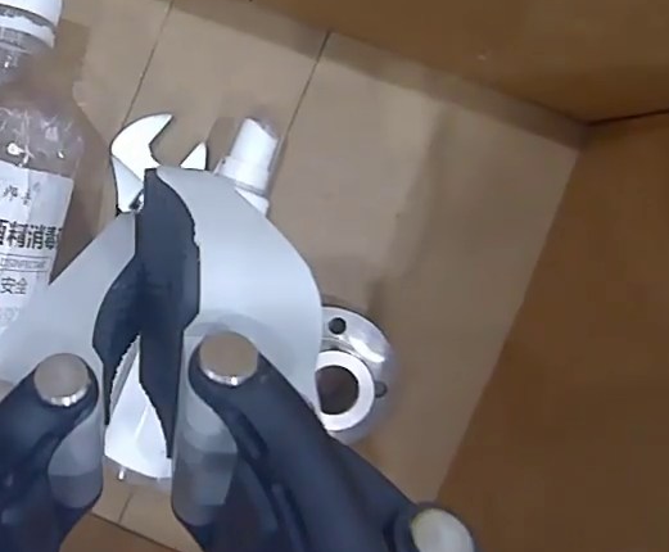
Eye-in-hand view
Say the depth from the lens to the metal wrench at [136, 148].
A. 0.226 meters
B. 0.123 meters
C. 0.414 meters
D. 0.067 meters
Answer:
A. 0.226 meters
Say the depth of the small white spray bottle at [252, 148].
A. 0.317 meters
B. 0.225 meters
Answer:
B. 0.225 meters
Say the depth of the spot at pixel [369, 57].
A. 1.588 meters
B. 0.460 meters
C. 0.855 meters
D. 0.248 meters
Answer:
D. 0.248 meters
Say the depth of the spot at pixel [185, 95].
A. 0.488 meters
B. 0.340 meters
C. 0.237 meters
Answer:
C. 0.237 meters
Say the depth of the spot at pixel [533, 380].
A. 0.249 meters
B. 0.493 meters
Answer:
A. 0.249 meters
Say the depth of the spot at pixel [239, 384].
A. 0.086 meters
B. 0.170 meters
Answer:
A. 0.086 meters
